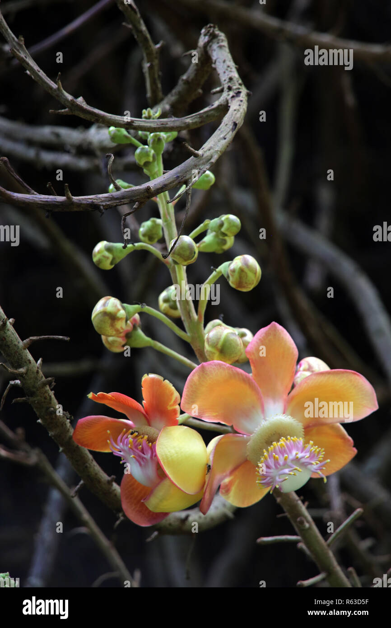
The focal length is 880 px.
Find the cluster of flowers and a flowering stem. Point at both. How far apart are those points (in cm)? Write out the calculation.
Cluster of flowers: pixel (239, 451), depth ≈ 36.6 cm
Flowering stem: pixel (180, 274), depth ≈ 37.1 cm
Difference in the image plane ≈ 7.8 cm
Depth difference = 37.1 - 36.6 = 0.5 cm
Total distance = √(difference in the image plane² + depth difference²) = √(7.8² + 0.5²) = 7.8 cm
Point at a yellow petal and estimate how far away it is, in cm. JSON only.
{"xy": [183, 457], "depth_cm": 33.8}
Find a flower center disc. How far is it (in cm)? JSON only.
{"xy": [272, 435], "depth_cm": 36.6}
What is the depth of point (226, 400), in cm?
36.0
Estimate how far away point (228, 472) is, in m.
0.362
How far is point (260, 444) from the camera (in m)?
0.364
